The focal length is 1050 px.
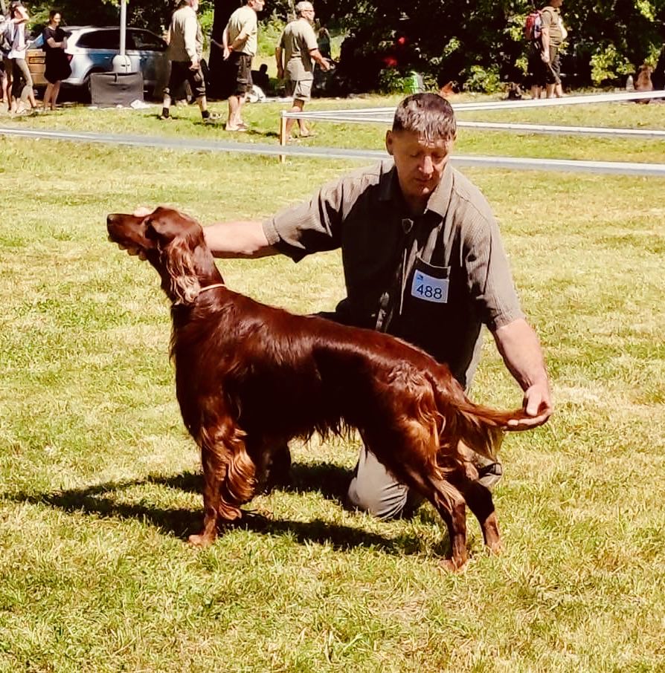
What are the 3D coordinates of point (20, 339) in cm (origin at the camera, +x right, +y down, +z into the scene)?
(-184, 2, 616)

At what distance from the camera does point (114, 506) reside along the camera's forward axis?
407 centimetres

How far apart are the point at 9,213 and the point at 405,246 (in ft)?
23.9

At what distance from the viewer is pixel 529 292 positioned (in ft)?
24.6

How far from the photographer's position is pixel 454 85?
2517 cm

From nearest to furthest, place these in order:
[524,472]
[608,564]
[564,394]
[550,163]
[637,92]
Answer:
1. [608,564]
2. [524,472]
3. [564,394]
4. [550,163]
5. [637,92]

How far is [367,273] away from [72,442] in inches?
66.1

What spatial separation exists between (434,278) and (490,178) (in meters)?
9.24

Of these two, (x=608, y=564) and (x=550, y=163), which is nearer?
(x=608, y=564)

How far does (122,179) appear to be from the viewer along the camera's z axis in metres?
12.2

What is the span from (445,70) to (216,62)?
6.24 m

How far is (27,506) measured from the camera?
3.98 m

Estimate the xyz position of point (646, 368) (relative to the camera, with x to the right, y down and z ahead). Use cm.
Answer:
(176, 18, 586)

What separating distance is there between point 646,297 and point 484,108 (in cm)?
914

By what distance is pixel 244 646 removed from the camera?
3.07 meters

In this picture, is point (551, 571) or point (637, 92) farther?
point (637, 92)

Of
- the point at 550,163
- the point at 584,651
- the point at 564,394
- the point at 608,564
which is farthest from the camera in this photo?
the point at 550,163

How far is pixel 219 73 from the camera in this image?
23.1m

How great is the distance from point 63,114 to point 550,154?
787 centimetres

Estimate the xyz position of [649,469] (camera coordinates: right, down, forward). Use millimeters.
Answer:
(1356, 572, 4480)

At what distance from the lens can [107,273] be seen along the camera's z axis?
7.73 metres

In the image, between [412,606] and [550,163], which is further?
[550,163]

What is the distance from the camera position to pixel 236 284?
7.58 meters
